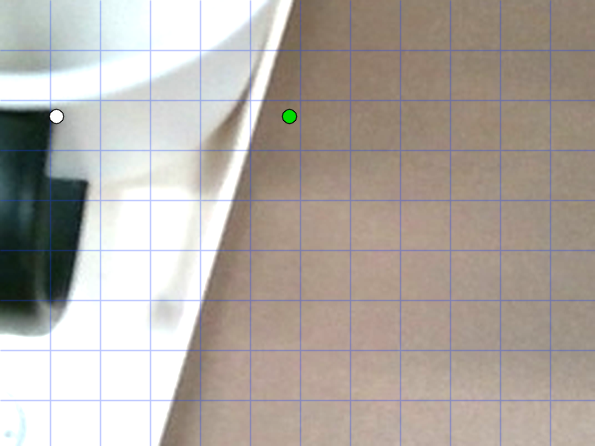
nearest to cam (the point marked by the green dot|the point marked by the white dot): the point marked by the white dot
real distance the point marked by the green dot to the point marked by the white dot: 9.2cm
